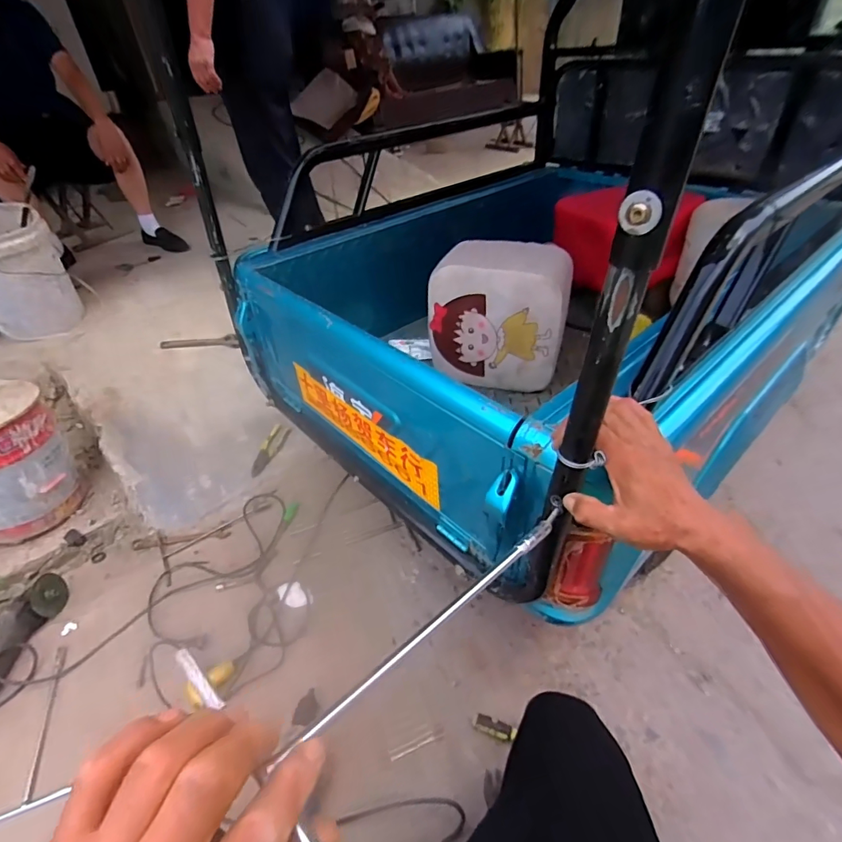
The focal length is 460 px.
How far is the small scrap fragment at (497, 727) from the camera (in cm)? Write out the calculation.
Opposite edges: (473, 720), (515, 737)
Actual size ≈ 8.1 cm
Apparent size = √((515 − 473)² + (737 − 720)²) = 45 px
Distance = focal length × actual size / apparent size = 460 × 8.1 / 45 = 82.8 cm
